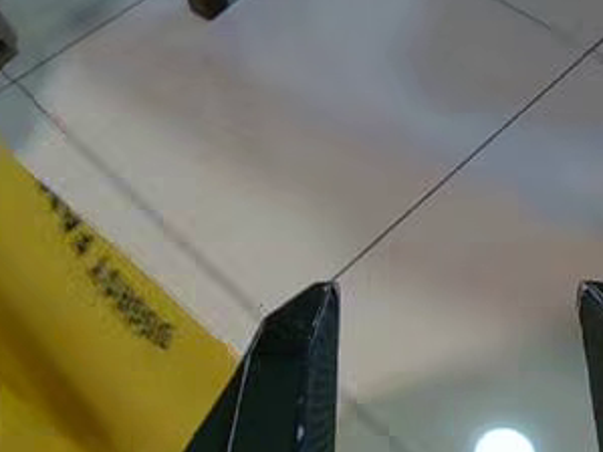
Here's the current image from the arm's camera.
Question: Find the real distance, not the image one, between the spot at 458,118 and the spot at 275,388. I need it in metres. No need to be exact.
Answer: 0.94 m.

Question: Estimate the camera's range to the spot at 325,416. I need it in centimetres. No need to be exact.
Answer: 9 cm.

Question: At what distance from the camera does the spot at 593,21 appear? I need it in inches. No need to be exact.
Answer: 41 in.

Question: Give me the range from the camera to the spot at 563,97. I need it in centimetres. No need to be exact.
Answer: 98 cm.

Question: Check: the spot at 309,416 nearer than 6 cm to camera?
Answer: Nope.

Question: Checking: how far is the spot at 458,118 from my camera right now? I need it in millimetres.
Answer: 990 mm.

